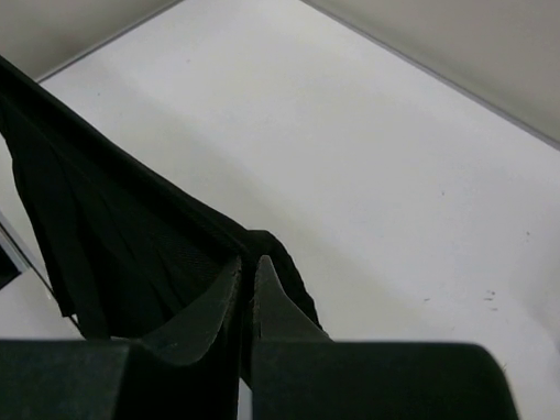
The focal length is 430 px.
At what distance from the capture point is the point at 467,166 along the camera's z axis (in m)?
0.683

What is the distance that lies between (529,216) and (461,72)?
29.7cm

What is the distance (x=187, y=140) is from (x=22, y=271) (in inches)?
12.42

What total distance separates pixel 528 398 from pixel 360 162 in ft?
1.265

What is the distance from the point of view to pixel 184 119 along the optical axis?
2.430 ft

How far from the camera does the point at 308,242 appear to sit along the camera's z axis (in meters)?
0.619

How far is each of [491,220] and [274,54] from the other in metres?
0.483

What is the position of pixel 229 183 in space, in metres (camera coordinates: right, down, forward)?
(-0.079, -0.042, 0.674)

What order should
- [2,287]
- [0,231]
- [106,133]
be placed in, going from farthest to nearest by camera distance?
[106,133] → [0,231] → [2,287]

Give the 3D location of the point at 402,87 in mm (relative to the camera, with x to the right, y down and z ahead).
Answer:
(218, -219, 773)

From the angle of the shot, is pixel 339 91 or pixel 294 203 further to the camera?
pixel 339 91

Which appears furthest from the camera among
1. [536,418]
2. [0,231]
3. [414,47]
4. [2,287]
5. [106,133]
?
[414,47]

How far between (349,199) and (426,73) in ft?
1.040

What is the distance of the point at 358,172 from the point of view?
68.0 centimetres

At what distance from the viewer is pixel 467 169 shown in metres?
0.680

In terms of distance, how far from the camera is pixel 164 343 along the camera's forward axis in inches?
2.92

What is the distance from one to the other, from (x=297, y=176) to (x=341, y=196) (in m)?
0.076

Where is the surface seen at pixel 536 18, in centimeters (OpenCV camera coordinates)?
(37.2, -27.9, 62.7)

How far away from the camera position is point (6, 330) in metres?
0.554

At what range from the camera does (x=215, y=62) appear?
812mm

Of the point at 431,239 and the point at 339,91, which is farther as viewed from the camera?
the point at 339,91

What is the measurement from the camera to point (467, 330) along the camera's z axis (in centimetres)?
55.4

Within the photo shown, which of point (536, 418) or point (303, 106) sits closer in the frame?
point (536, 418)
